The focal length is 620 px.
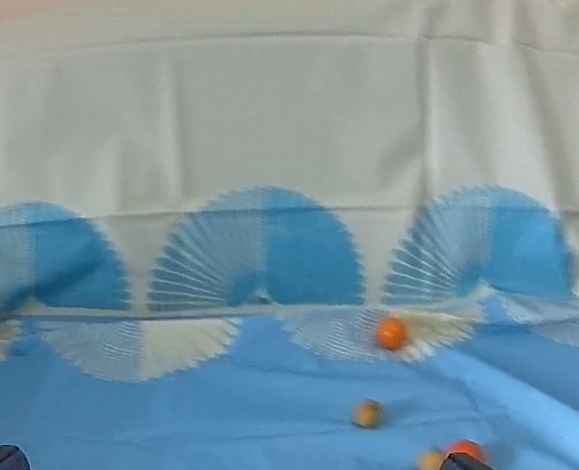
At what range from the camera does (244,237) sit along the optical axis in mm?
765

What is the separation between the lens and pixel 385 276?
30.86 inches

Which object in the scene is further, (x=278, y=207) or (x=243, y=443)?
(x=278, y=207)

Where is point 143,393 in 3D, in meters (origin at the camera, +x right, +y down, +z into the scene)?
(-0.154, 0.167, 0.638)

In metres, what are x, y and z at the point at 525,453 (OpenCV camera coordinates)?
(0.218, 0.191, 0.516)

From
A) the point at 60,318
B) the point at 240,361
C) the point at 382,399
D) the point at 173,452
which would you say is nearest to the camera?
the point at 173,452

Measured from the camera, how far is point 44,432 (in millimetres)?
570

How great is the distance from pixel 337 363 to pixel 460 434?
0.561ft

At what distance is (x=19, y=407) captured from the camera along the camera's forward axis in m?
0.610

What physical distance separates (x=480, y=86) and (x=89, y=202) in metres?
0.508

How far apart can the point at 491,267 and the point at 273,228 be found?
0.937ft

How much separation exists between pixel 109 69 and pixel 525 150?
0.526m

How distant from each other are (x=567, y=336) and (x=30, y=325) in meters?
0.664

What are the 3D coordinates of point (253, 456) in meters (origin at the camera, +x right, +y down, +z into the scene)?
(-0.031, 0.199, 0.541)

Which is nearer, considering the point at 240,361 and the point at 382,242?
the point at 240,361

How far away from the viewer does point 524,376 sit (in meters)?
0.626

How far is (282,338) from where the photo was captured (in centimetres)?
71.9

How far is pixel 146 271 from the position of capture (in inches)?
29.73

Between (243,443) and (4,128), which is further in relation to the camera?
(4,128)

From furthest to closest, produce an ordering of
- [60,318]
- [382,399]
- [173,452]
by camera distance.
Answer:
[60,318], [382,399], [173,452]

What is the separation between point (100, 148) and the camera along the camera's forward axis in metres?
0.735

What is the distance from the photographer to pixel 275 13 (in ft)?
2.419

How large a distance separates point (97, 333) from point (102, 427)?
0.171 m
